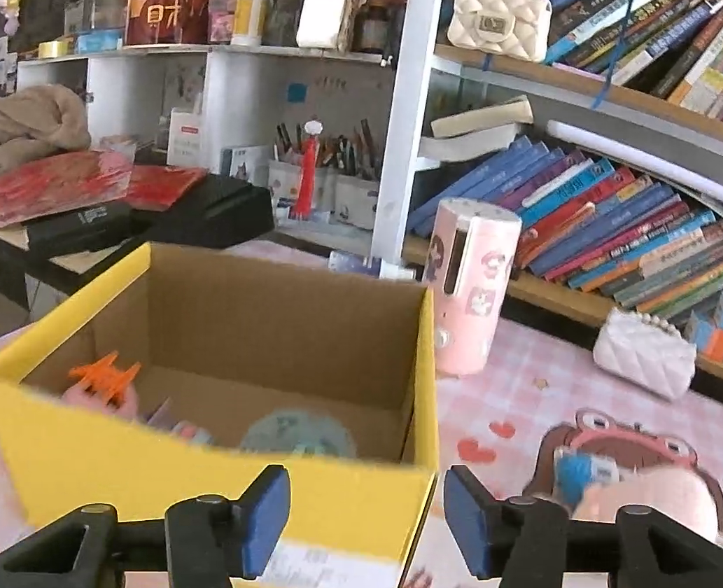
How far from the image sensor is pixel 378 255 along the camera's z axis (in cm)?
73.2

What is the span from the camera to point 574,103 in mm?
658

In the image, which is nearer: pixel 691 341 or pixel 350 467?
pixel 350 467

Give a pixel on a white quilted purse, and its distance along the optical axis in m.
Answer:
[648,356], 0.520 m

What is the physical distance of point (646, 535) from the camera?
72 millimetres

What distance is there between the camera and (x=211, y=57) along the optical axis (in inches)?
33.30

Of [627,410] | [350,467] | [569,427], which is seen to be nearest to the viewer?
[350,467]

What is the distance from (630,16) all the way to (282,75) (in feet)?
2.306

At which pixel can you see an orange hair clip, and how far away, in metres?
(102,377), 0.287 metres

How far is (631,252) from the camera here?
643 millimetres

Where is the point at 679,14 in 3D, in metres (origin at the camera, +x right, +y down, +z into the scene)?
(0.401, -0.373, 0.511)

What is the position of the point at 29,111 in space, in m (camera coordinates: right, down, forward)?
(-0.757, -0.442, 0.977)

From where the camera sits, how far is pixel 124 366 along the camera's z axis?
38.9 cm

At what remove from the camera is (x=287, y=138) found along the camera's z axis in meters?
0.980

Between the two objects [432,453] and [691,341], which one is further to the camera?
[691,341]

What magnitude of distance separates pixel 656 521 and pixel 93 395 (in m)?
0.294

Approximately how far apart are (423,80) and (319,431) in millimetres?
483

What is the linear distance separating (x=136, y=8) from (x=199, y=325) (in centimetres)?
77.9

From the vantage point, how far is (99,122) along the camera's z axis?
3.531ft
